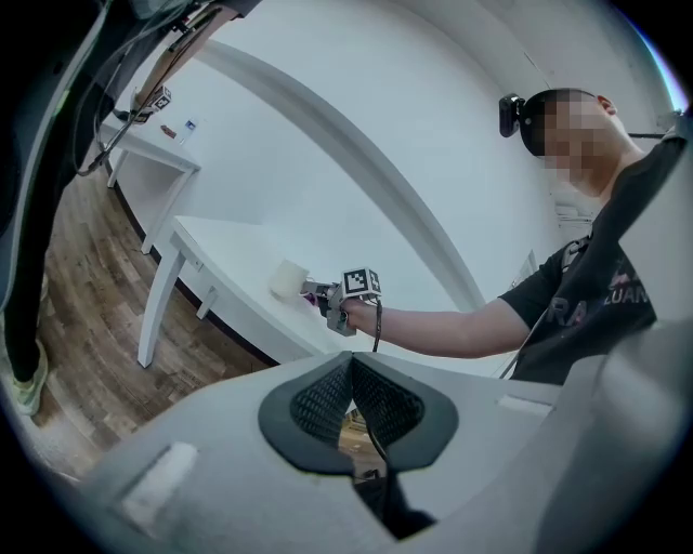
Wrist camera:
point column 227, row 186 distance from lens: 75.3 cm
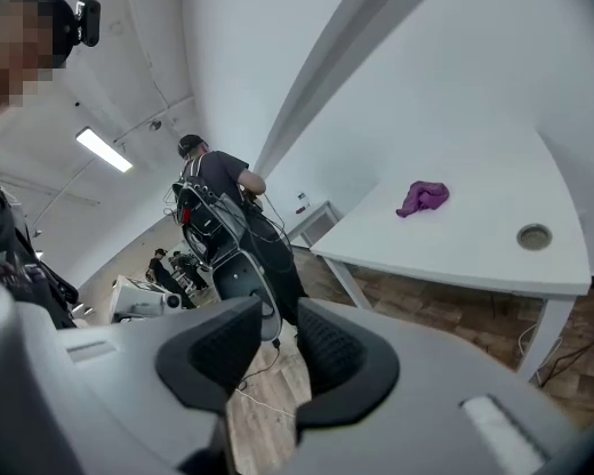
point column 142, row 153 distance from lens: 217.9 cm
